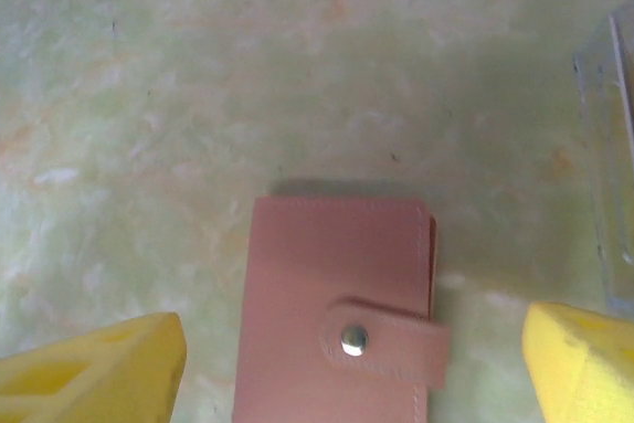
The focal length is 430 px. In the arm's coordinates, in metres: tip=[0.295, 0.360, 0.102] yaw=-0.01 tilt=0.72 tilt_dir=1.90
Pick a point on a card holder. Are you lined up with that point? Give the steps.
Card holder: at (336, 319)
Going straight down, the gripper lands at: (406, 301)
Error right in the picture ≈ -0.026 m
Error up in the picture ≈ -0.006 m
Picture right, in the arm's axes = (cos(yaw), sin(yaw)) = (cos(-0.01), sin(-0.01)) = (1.000, -0.010)
Picture up, in the arm's axes = (-sin(yaw), cos(yaw)) = (0.010, 1.000)
Move = error right × picture right + error up × picture up = -0.026 × (1.000, -0.010) + (-0.006) × (0.010, 1.000) = (-0.026, -0.006) m
New position = tip + move = (0.295, 0.360) + (-0.026, -0.006) = (0.269, 0.354) m
Length of the move = √((-0.026)² + (-0.006)²) = 0.027 m
Lined up (within 0.02 m)? 0.027 ≥ 0.02, so no
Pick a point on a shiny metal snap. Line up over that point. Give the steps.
Shiny metal snap: at (354, 339)
Going straight down, the gripper lands at: (406, 301)
Error right in the picture ≈ -0.019 m
Error up in the picture ≈ -0.013 m
Picture right, in the arm's axes = (cos(yaw), sin(yaw)) = (cos(-0.01), sin(-0.01)) = (1.000, -0.010)
Picture up, in the arm's axes = (-sin(yaw), cos(yaw)) = (0.010, 1.000)
Move = error right × picture right + error up × picture up = -0.019 × (1.000, -0.010) + (-0.013) × (0.010, 1.000) = (-0.019, -0.013) m
New position = tip + move = (0.295, 0.360) + (-0.019, -0.013) = (0.276, 0.347) m
Length of the move = √((-0.019)² + (-0.013)²) = 0.023 m
Lined up already (within 0.02 m)? 0.023 ≥ 0.02, so no
